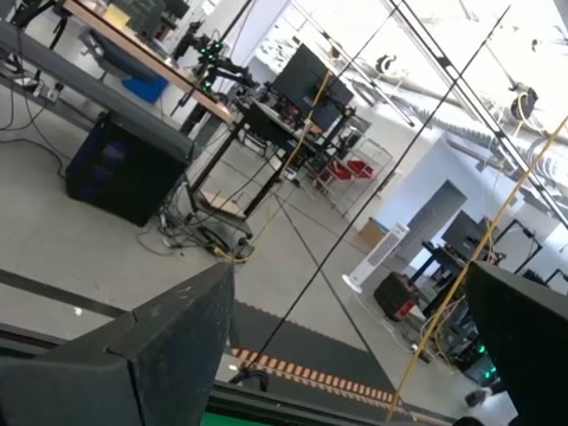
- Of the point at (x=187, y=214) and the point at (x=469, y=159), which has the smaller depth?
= point at (x=187, y=214)
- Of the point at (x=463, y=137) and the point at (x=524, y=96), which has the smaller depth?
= point at (x=524, y=96)
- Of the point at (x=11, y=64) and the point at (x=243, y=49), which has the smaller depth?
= point at (x=11, y=64)
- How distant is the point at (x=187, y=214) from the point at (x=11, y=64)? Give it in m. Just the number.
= 1.25
